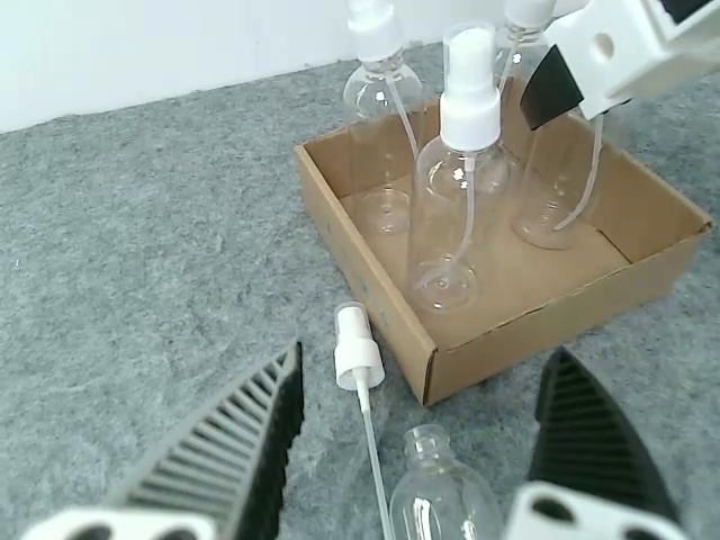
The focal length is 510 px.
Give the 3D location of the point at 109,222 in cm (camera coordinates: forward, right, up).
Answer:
(38.9, -19.0, 4.1)

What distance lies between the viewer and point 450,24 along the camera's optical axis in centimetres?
52.2

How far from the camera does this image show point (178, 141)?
1.447 feet

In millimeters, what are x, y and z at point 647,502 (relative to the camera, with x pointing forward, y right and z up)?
(78, 44, -35)

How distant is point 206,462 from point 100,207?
0.368m

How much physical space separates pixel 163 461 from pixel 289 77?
45.1 centimetres

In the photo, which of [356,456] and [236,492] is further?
[356,456]

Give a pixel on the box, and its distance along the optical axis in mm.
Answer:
(370, 281), 278 mm

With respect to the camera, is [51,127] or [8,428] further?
[51,127]

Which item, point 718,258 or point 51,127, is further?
point 51,127

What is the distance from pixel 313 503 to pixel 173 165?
29.7 cm

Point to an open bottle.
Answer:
[434,501]

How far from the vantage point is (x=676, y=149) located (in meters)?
0.405

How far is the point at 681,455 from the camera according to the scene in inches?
10.03

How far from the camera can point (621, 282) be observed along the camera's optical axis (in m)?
0.274

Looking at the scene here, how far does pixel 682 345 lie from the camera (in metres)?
0.295

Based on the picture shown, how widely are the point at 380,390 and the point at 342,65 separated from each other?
33.5 cm

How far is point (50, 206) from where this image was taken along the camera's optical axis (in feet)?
1.325

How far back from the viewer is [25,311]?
0.343 metres
